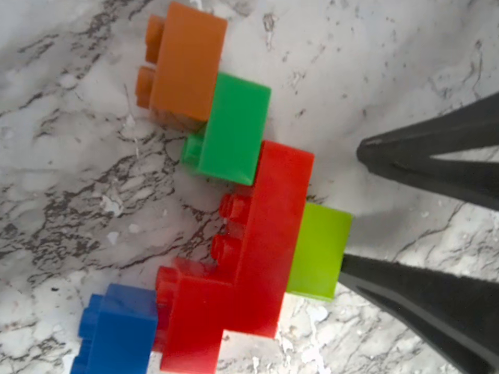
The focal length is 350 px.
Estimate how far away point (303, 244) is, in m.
0.126
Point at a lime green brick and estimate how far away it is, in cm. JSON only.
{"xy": [327, 223], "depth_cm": 12.7}
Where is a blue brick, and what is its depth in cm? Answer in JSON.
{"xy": [118, 327], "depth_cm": 11.2}
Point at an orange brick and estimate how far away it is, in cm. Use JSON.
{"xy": [183, 40], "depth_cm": 10.9}
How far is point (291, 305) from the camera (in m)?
0.160
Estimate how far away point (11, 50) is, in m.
0.130
